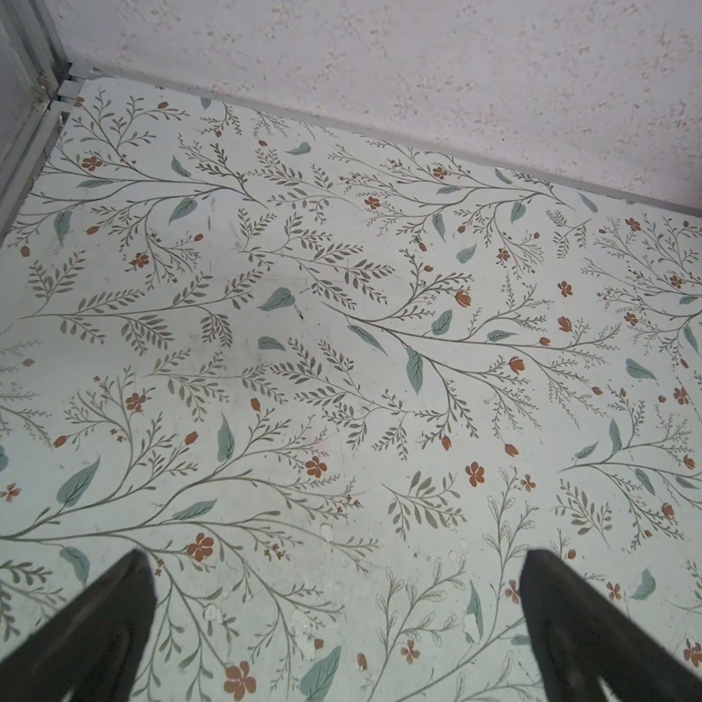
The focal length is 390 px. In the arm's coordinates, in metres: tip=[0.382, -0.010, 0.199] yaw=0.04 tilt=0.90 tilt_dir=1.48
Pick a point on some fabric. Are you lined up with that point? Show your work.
Fabric: at (331, 365)
Going straight down, the gripper lands at: (294, 551)
Error right in the picture ≈ 0.025 m
Error up in the picture ≈ 0.129 m
Picture right, in the arm's axes = (cos(yaw), sin(yaw)) = (cos(0.04), sin(0.04)) = (0.999, 0.040)
Picture up, in the arm's axes = (-sin(yaw), cos(yaw)) = (-0.040, 0.999)
Move = error right * picture right + error up * picture up = 0.025 * (0.999, 0.040) + 0.129 * (-0.040, 0.999) = (0.020, 0.130) m
Goal = tip + move = (0.382, -0.010) + (0.020, 0.130) = (0.402, 0.120) m
Distance to move = sqrt(0.020^2 + 0.130^2) = 0.132 m
Lined up (within 0.02 m)? 0.132 >= 0.02, so no
